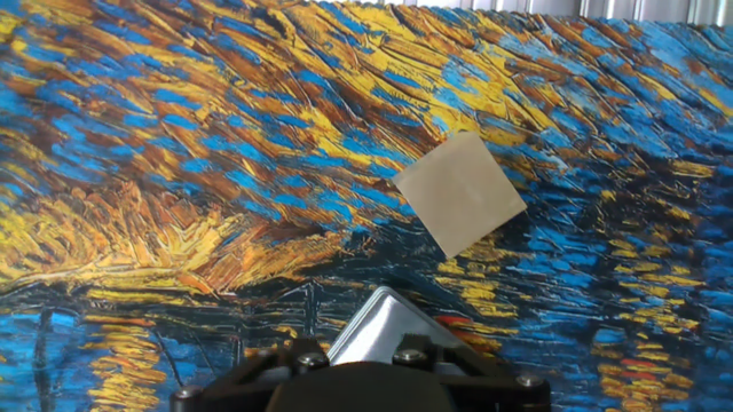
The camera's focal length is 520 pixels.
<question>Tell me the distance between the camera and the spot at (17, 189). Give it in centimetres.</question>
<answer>37.1</answer>
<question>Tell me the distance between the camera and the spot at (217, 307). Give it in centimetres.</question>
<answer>38.4</answer>
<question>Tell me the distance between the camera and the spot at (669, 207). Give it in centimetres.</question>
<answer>38.3</answer>
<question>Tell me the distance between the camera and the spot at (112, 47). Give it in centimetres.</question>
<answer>36.2</answer>
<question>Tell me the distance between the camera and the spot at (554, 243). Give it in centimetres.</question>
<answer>38.5</answer>
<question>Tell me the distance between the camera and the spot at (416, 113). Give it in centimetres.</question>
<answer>37.3</answer>
